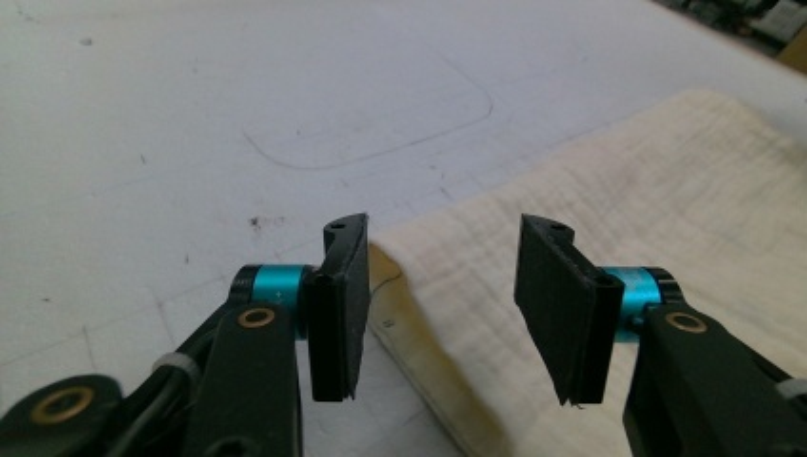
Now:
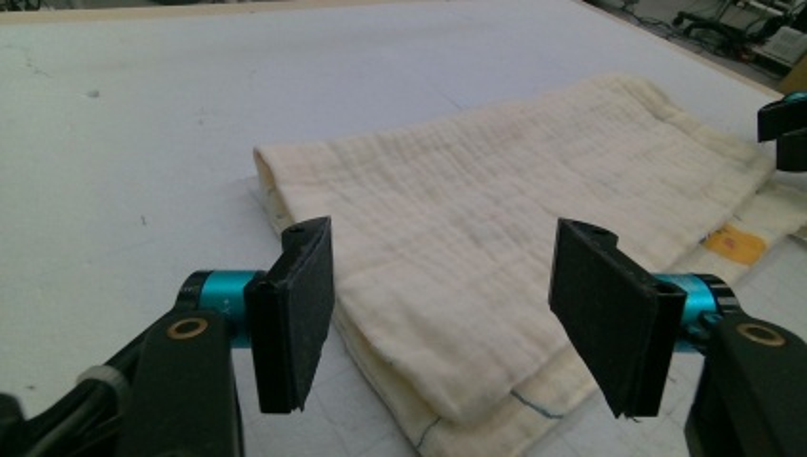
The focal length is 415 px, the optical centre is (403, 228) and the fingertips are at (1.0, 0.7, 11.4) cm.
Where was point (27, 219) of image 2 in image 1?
[30, 155]
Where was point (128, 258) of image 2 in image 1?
[130, 191]
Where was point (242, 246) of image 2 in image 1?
[239, 183]
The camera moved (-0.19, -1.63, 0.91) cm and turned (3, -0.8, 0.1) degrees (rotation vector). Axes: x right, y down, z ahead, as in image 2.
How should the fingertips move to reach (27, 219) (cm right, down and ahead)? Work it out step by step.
Same point in image 1: (30, 155)
Lens distortion: small
Corrected for the turn = (30, 155) rotated by (-3, 0.8, -0.1) degrees = (43, 179)
Parallax in y = 179 - 219 = -40 px
Pixels from centre = 179 - 228 = -49 px
Depth = (focal length * move down - pixels from centre * move ahead) / parallax = (415 * (-1.63) - (-49) * 0.91) / (-40) = (-676.45 - (-44.59)) / (-40) = -631.86 / (-40) = 15.8 cm
Right of the camera: about -14.5 cm
Down from the camera: about -0.3 cm
Offset = (right, down, depth) - fingertips = (-14.5, -0.3, 15.8) - (1.0, 0.7, 11.4) = (-15.5, -1.0, 4.4) cm
Between the fingers? no
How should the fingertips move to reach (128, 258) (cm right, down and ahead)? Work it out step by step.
Same point in image 1: (130, 191)
Lens distortion: small
Corrected for the turn = (130, 191) rotated by (-3, 0.8, -0.1) degrees = (139, 214)
Parallax in y = 214 - 258 = -44 px
Pixels from centre = 214 - 228 = -14 px
Depth = (focal length * move down - pixels from centre * move ahead) / parallax = (415 * (-1.63) - (-14) * 0.91) / (-44) = (-676.45 - (-12.74)) / (-44) = -663.71 / (-44) = 15.1 cm
Right of the camera = (x - centre x) * depth / focal length = (128 - 403) * 15.1 / 415 = -10.0 cm
Down from the camera = (y - centre y) * depth / focal length = (258 - 228) * 15.1 / 415 = 1.1 cm
Offset = (right, down, depth) - fingertips = (-10.0, 1.1, 15.1) - (1.0, 0.7, 11.4) = (-11.0, 0.4, 3.7) cm
Between the fingers? no
